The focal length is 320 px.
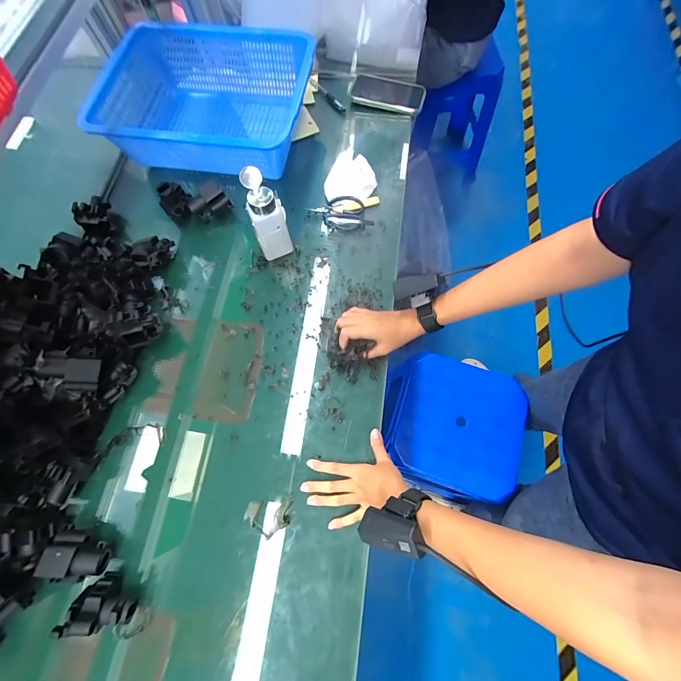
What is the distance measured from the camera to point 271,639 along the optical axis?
1.357ft

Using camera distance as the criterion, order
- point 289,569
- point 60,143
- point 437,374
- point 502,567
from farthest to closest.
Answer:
point 60,143, point 437,374, point 289,569, point 502,567

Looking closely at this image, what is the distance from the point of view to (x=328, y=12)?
26.03 inches

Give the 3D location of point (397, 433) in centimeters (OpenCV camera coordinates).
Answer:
(13.6, 22.0, 75.4)

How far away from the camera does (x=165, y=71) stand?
702mm

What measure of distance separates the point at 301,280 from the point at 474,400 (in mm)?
512

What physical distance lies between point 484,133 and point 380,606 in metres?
1.930

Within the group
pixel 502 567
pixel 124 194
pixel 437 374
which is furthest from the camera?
pixel 124 194

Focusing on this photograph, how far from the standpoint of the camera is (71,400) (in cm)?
45.6

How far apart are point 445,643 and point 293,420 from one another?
1136mm

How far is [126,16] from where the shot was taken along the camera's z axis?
2.568 ft

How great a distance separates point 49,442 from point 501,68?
165.2 cm

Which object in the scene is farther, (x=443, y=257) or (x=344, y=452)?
(x=443, y=257)

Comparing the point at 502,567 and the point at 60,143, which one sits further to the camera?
the point at 60,143

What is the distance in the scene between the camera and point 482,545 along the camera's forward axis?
11.76 inches

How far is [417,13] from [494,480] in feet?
3.251

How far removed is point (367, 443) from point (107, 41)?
1.060 metres

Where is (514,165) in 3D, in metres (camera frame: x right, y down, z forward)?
(0.858, -0.860, 1.561)

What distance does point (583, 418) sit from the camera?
38.3cm

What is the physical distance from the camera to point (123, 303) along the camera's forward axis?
1.675 ft

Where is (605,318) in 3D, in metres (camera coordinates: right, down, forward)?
(0.437, -0.035, 0.524)

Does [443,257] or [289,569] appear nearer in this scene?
[289,569]

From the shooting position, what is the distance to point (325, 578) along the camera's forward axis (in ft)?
1.416
